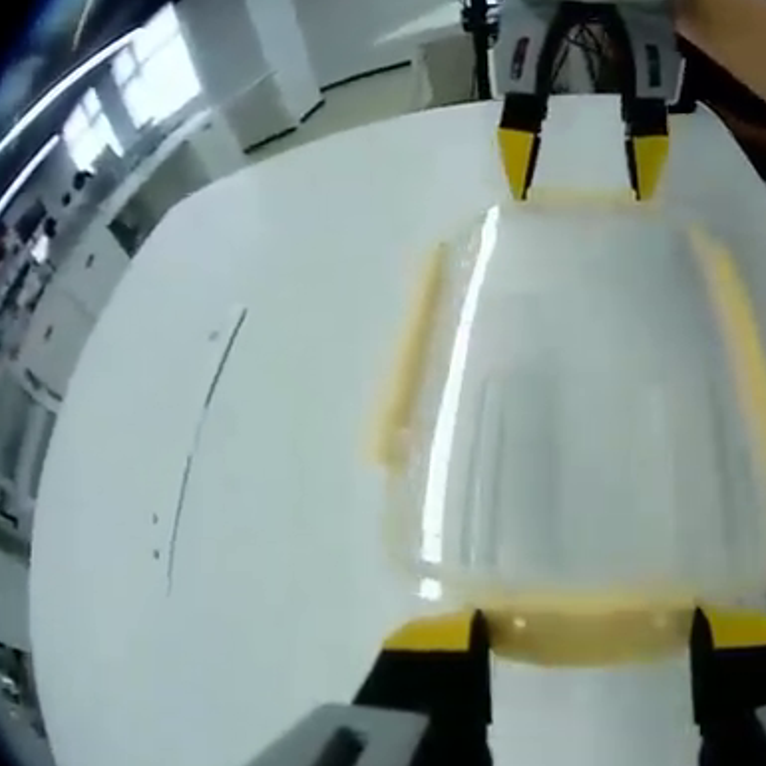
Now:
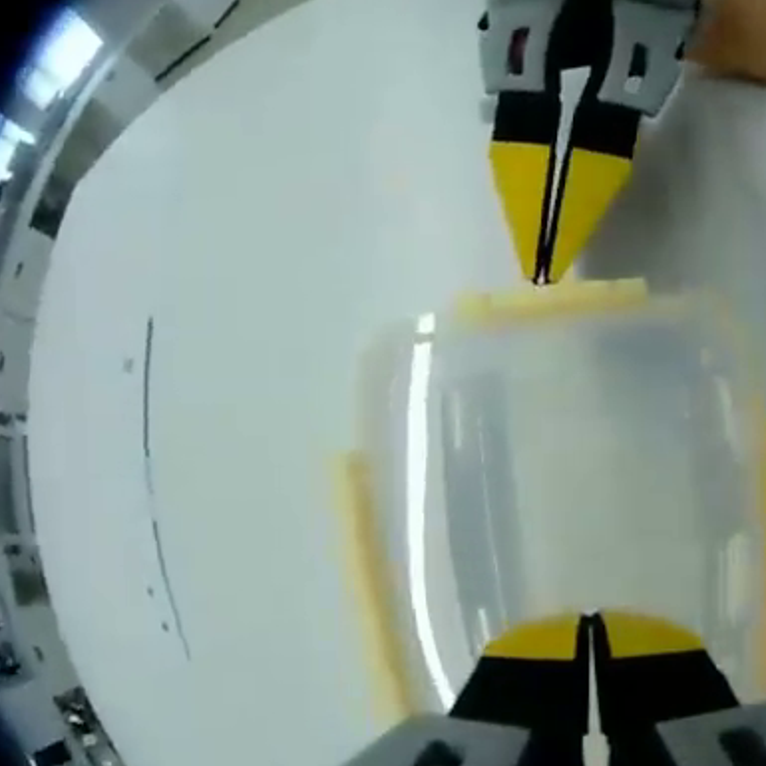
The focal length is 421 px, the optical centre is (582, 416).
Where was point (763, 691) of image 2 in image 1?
hidden
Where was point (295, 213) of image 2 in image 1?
[393, 259]
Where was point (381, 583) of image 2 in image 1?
[397, 519]
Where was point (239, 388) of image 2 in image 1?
[319, 364]
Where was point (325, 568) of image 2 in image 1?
[349, 503]
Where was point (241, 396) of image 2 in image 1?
[319, 369]
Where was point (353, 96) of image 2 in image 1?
[445, 191]
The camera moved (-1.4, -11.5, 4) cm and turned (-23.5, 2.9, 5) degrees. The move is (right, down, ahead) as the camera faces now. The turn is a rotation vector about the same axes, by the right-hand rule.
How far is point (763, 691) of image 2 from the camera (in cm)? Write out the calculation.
In image 1: hidden, so can't triangulate
Depth ≈ 19.3 cm
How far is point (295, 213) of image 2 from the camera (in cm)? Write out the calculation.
In image 1: (393, 259)
Lens distortion: too large to triangulate
Depth ≈ 20.9 cm
